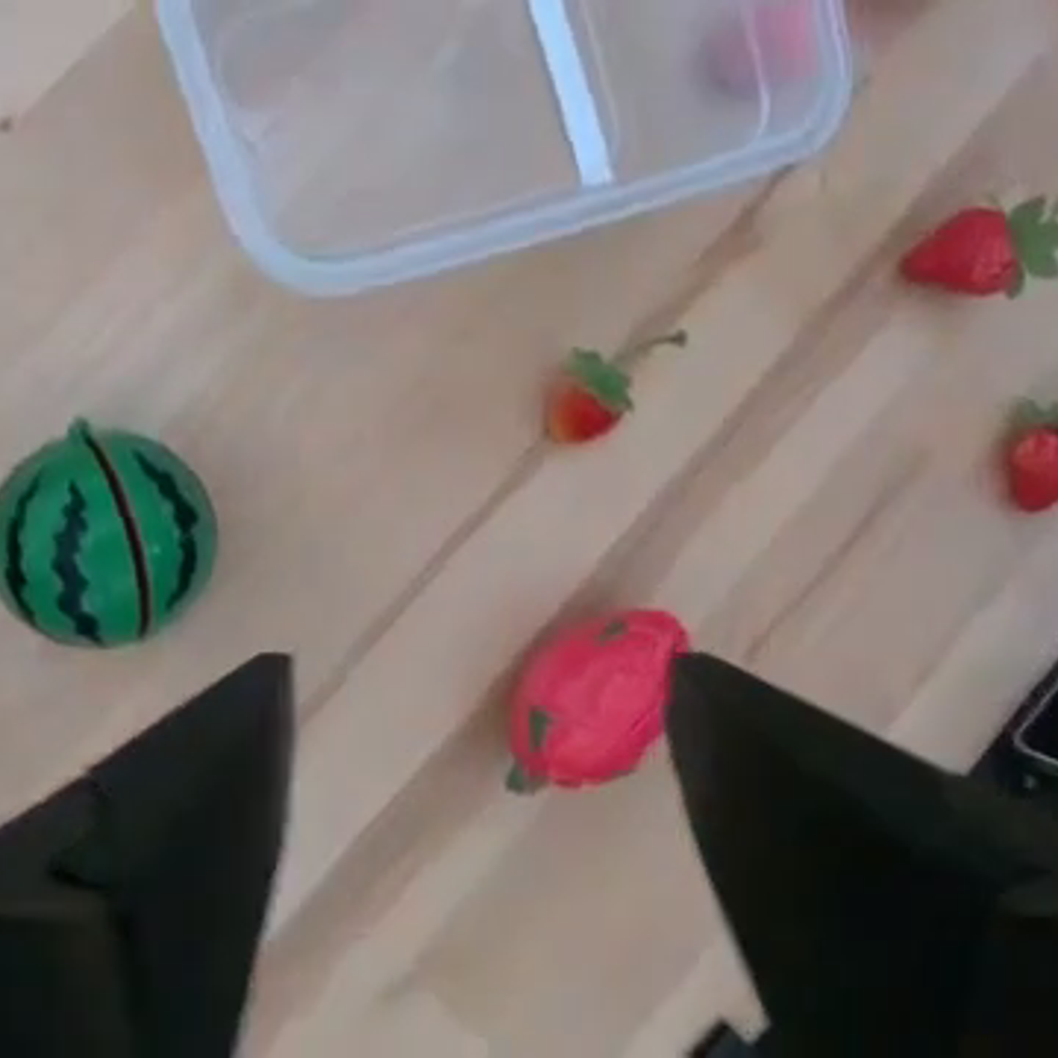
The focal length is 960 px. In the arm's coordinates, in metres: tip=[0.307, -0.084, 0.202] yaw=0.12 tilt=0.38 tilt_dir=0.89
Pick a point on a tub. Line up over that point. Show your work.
Tub: pixel (483, 119)
Where the gripper would land: (257, 546)
Gap right in the picture ≈ 0.077 m
Gap up in the picture ≈ 0.141 m
Picture right, in the arm's axes = (cos(yaw), sin(yaw)) = (cos(0.12), sin(0.12)) = (0.993, 0.120)
Picture up, in the arm's axes = (-sin(yaw), cos(yaw)) = (-0.120, 0.993)
Move = gap right × picture right + gap up × picture up = 0.077 × (0.993, 0.120) + 0.141 × (-0.120, 0.993) = (0.060, 0.149) m
Target = tip + move = (0.307, -0.084) + (0.060, 0.149) = (0.367, 0.065) m
Length of the move = √(0.060² + 0.149²) = 0.161 m
Lined up before moving (within 0.02 m)? 0.161 ≥ 0.02, so no
